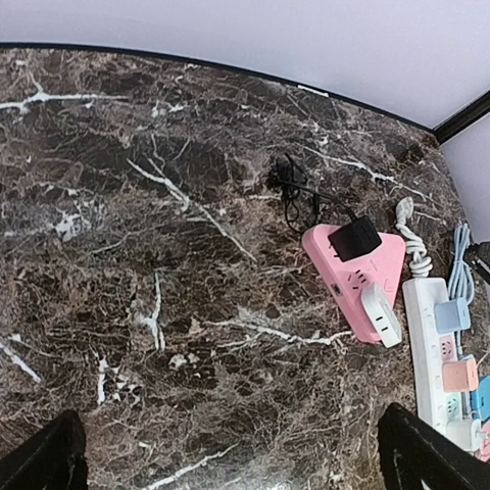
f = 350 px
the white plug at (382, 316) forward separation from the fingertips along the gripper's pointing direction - 20.0 cm
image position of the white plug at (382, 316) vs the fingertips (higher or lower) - higher
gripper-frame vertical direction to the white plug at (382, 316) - down
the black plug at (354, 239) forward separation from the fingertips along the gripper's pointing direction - 25.0 cm
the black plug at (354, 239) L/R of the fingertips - right
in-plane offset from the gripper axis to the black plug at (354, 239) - 12.7 cm to the right / 4.4 cm down
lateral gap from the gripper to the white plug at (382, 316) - 15.1 cm to the right
